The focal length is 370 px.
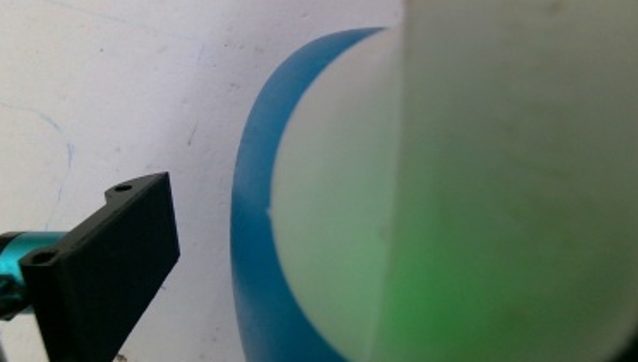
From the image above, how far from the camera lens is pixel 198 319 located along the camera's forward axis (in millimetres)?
208

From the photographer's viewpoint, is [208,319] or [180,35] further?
[180,35]

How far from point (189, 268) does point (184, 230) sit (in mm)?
22

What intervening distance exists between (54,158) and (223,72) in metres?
0.113

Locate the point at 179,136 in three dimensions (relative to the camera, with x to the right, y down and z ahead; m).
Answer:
(-0.084, -0.027, 0.223)

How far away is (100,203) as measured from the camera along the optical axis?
21.7cm

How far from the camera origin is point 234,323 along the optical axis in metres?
0.207

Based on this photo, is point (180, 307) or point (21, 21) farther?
point (21, 21)

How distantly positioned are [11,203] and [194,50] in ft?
0.460

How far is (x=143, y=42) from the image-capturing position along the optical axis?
233mm

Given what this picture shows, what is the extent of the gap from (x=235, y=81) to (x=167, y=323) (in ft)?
0.480

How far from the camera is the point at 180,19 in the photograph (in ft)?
0.772

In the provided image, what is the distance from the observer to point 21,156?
0.221 metres

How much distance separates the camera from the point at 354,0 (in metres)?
0.238

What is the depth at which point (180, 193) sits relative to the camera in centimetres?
21.8

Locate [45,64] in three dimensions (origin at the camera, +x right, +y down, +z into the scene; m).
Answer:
(-0.170, -0.073, 0.230)

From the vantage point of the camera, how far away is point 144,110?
22.6cm

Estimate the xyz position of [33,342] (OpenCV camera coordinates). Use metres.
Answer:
(-0.158, 0.089, 0.205)

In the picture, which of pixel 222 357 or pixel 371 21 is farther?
pixel 371 21

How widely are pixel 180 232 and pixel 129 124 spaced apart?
74mm

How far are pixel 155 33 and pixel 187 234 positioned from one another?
5.06 inches
